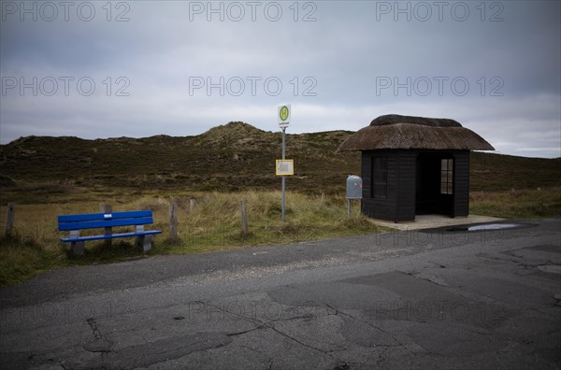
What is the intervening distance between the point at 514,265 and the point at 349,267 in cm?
301

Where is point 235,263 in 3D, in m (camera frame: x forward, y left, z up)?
(7.66, 0.84, -1.47)

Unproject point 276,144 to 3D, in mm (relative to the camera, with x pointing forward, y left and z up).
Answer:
(67188, 687, 6645)

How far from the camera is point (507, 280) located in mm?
6488

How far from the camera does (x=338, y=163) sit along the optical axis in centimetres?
5669

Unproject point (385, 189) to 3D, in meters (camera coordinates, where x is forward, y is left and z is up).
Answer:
(14.19, -3.63, -0.15)

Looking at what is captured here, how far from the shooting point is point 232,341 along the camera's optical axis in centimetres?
423

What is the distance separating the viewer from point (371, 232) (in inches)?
457

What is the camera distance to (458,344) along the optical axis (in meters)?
4.20

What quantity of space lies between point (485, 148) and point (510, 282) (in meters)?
10.0

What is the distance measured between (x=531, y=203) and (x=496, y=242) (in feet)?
32.7

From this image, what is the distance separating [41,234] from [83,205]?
13493mm

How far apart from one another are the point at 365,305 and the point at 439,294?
126cm

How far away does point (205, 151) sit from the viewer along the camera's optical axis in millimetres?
60875

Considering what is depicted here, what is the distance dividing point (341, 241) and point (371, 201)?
16.3ft

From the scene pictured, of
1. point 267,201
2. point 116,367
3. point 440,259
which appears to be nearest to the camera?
point 116,367

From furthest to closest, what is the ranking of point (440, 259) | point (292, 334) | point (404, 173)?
point (404, 173) > point (440, 259) > point (292, 334)

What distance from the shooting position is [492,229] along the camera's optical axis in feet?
39.1

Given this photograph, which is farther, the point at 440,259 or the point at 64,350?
the point at 440,259

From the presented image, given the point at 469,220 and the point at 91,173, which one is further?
the point at 91,173

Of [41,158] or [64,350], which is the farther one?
[41,158]

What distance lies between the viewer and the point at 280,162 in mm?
12328

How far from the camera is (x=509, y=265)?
24.4 ft
